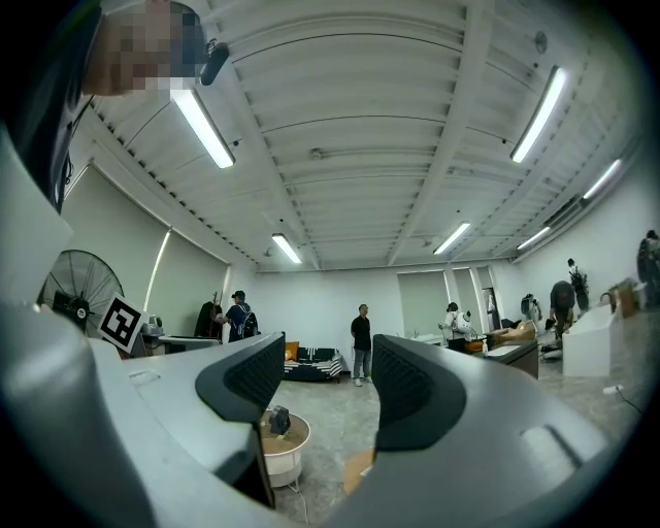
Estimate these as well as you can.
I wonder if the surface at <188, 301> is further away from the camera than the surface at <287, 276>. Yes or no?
no

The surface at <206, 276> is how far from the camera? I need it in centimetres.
293 centimetres or so.

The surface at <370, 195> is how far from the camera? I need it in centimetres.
Maybe 205 centimetres.

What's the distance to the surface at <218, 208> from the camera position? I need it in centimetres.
Roughly 219 centimetres.

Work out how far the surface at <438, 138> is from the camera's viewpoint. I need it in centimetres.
Estimated at 118 centimetres.

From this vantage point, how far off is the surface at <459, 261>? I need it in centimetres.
I'd say 390 centimetres.

